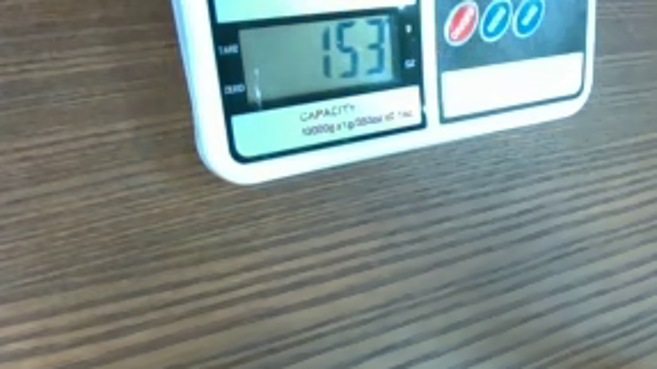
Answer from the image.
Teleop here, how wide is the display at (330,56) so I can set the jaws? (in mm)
20 millimetres

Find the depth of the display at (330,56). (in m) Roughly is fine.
0.21 metres

